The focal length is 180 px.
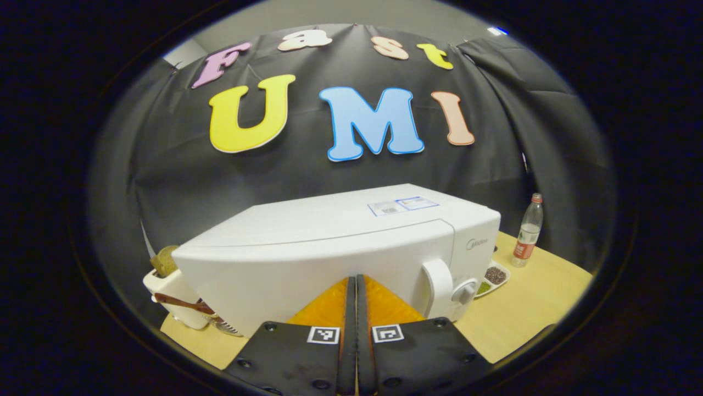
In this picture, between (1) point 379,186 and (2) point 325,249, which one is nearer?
(2) point 325,249

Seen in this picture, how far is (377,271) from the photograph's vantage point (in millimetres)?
149

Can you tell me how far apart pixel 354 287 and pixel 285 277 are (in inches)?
2.59

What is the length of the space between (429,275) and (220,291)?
0.784 feet

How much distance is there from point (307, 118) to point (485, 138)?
2.753ft

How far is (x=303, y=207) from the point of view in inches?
12.67

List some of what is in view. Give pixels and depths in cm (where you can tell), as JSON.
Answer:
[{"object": "microwave", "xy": [352, 242], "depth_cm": 15.6}, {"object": "wooden table", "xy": [522, 303]}, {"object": "white holder", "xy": [169, 290]}]

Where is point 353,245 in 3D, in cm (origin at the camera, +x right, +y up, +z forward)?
(0.2, -4.3, 15.1)

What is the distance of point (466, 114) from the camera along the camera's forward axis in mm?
636

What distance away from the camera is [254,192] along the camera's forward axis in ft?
1.707

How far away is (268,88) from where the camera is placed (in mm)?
468

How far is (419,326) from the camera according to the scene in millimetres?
61

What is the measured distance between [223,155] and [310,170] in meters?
0.321

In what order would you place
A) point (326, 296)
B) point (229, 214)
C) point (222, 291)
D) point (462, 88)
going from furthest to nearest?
point (462, 88), point (229, 214), point (222, 291), point (326, 296)

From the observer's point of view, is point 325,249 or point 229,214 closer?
point 325,249

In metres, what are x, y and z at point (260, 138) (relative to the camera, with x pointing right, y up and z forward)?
(-0.296, 0.232, 0.486)

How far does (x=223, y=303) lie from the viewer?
5.80 inches

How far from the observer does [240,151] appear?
47.7 centimetres
